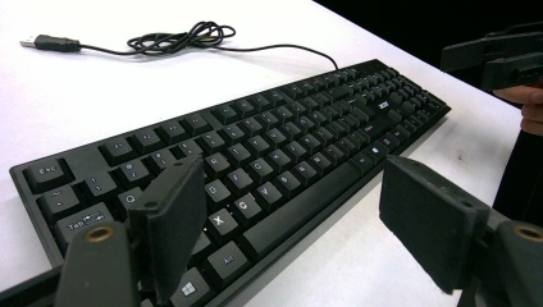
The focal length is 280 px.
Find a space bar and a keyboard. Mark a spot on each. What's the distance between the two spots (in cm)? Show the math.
Space bar: at (260, 239), depth ≈ 16.0 cm
Keyboard: at (292, 143), depth ≈ 22.2 cm
Offset across the image ≈ 6.2 cm
Depth offset = 22.2 − 16.0 = 6.2 cm
Straight-line distance = √(offset across the image² + depth offset²) = √(6.2² + 6.2²) = 8.8 cm
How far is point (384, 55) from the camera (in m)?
0.489
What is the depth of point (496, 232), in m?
0.061
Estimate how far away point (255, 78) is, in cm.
32.2
